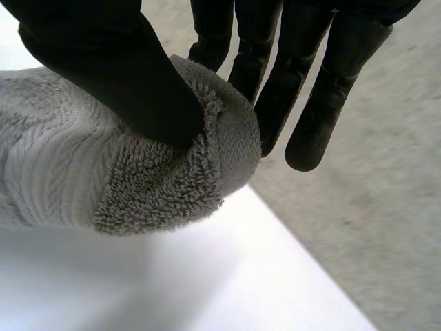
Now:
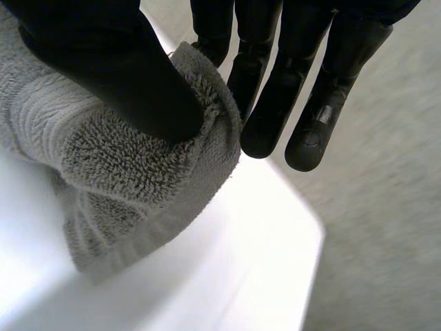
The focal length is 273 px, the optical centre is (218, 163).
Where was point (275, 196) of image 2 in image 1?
[328, 311]
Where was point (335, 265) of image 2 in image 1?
out of view
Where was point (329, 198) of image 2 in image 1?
[399, 311]
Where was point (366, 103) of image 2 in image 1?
[439, 184]
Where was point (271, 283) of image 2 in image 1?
out of view
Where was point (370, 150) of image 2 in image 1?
out of view
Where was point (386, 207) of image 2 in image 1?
out of view
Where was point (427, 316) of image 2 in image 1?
out of view
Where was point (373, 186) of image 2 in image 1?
out of view
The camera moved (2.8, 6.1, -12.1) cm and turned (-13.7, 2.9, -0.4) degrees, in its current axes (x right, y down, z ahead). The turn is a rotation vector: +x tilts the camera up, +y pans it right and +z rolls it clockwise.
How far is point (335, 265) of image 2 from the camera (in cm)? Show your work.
Match in image 1: out of view, so can't triangulate
Depth by eye ≈ 75.7 cm
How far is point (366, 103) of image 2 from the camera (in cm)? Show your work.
Match in image 1: (439, 184)
Lens distortion: small
With the camera's turn undone = (439, 184) rotated by (13.7, -2.9, 0.4) degrees = (419, 120)
Disparity in x = 419 − 366 = 53 px
Pixels from centre = 419 − 218 = 201 px
Depth = (focal length × move right − pixels from centre × move ahead) ÷ disparity = (273 × 2.8 − 201 × (-12.1)) ÷ 53 = (764.4 − (-2432.1)) ÷ 53 = 3196.5 ÷ 53 = 60.3 cm
